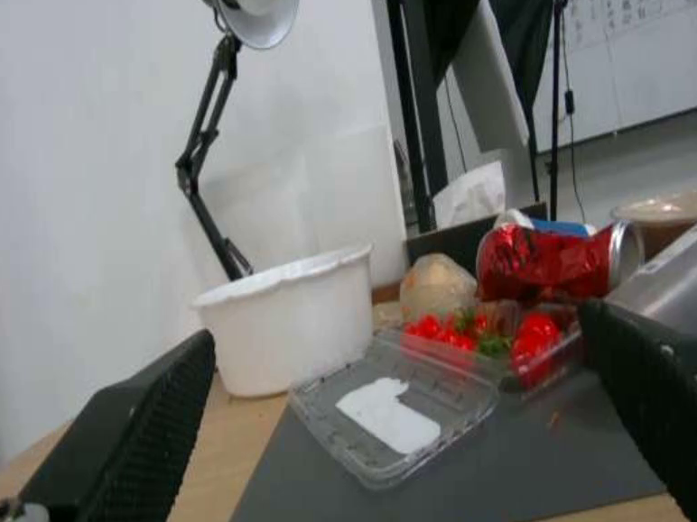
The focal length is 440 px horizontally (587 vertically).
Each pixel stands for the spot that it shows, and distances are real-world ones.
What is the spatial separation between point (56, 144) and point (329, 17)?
22.65 inches

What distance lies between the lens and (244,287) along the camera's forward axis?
2.063 ft

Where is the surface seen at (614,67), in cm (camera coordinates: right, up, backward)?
(147.3, 80.3, -242.6)

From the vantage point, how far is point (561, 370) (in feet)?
1.093

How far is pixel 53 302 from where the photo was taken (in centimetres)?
92.6

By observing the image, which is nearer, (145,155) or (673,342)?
(673,342)

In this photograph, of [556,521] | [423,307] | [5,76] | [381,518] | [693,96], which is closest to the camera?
[556,521]

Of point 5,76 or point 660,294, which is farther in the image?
point 5,76

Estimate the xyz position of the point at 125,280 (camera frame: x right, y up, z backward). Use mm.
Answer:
(-452, -32, -907)

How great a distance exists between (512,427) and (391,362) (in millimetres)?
147

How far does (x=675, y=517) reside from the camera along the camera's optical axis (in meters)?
0.187

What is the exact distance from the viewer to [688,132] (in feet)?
8.993

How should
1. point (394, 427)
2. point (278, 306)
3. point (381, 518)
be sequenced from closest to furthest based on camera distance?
point (381, 518) < point (394, 427) < point (278, 306)

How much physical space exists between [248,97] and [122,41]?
10.25 inches

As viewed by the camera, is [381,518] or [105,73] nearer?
[381,518]

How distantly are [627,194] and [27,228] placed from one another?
3.107m

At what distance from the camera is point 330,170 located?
2.606 ft

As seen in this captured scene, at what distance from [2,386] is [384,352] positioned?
0.944m

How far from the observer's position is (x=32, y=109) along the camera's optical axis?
888 millimetres

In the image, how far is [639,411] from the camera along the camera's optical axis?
93 mm

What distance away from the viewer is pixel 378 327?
2.074 ft

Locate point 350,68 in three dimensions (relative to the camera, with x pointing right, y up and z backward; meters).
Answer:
(0.007, 0.263, -0.824)

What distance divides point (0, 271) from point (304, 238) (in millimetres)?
650
